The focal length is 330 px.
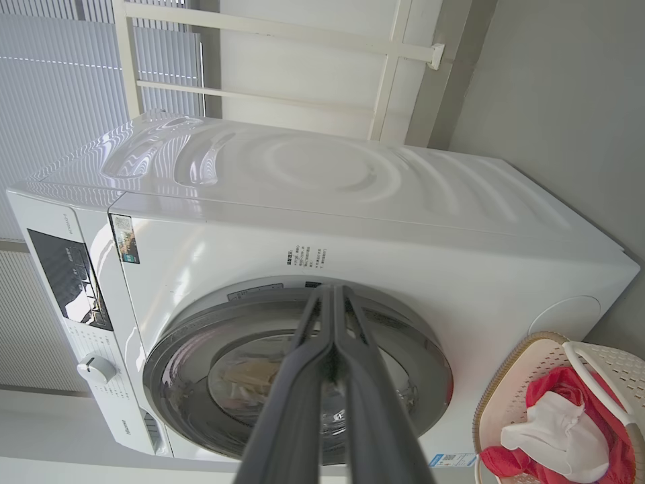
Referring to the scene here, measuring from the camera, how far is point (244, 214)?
0.427 meters

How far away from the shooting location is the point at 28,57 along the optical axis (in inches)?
44.64

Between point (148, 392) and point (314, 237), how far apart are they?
34.8 centimetres

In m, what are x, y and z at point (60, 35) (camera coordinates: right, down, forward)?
(-0.880, -0.691, 1.120)

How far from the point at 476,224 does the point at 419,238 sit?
130 millimetres

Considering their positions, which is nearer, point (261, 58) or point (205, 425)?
point (205, 425)

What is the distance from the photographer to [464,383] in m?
0.531

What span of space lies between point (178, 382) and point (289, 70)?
1.132m

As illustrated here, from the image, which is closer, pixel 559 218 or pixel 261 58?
pixel 559 218

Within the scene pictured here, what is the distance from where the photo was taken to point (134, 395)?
22.86 inches

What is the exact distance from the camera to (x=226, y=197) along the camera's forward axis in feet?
1.510

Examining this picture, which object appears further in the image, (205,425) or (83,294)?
(205,425)

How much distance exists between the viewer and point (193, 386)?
500mm

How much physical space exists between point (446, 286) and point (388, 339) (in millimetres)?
106

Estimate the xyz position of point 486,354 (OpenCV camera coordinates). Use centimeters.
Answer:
(25.2, 17.4, 49.8)

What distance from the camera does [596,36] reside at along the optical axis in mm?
620

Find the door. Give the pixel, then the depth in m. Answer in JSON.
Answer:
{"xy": [188, 364], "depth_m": 0.466}

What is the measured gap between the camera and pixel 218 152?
607 millimetres
